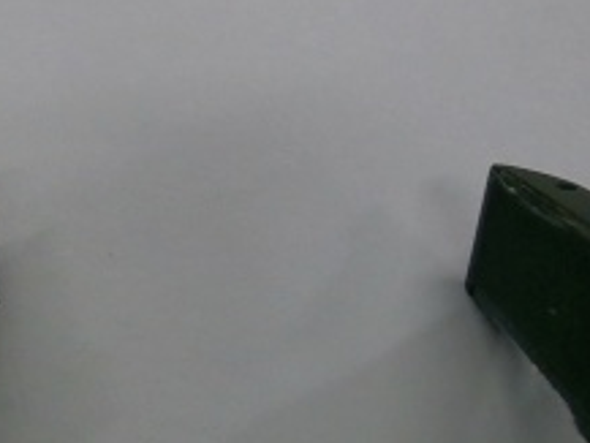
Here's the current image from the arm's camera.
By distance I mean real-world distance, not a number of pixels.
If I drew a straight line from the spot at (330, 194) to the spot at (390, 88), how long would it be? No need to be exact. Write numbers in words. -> Three centimetres
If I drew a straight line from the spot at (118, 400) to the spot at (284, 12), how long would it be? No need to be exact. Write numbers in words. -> Ten centimetres
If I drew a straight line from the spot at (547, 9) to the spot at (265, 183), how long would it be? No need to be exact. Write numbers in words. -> Ten centimetres
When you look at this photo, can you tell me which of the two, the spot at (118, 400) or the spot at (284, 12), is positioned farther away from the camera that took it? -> The spot at (284, 12)
